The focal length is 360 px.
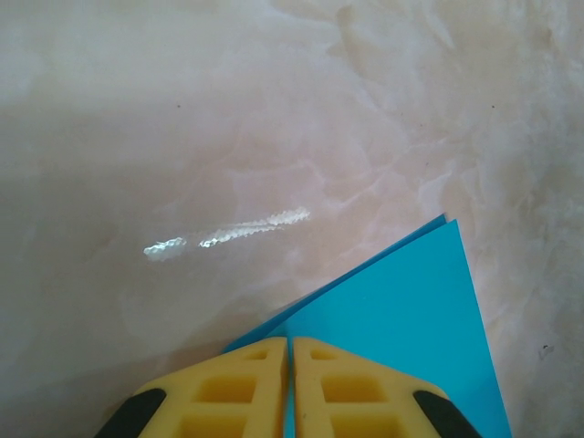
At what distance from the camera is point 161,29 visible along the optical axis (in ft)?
0.267

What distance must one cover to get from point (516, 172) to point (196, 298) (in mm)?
149

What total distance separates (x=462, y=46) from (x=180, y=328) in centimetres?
14.6

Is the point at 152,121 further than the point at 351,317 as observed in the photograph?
No

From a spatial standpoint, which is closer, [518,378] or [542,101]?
[518,378]

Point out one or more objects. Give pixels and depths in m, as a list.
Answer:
- sheet (401, 319): 0.118 m

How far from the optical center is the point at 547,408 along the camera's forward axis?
16.4 cm

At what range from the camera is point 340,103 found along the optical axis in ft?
0.354

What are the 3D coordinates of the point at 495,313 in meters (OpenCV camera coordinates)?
(0.086, 0.037, 0.146)

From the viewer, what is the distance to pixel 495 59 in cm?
15.3

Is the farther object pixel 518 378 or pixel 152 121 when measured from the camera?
pixel 518 378

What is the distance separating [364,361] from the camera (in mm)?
75

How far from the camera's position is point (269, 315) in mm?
93

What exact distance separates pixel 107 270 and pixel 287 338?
4.8 cm

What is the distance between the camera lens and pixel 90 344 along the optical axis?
0.072 m

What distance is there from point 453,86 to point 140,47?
0.114m

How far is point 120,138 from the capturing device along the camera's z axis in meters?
0.076

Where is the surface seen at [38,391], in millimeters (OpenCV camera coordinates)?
(-47, 32, 67)
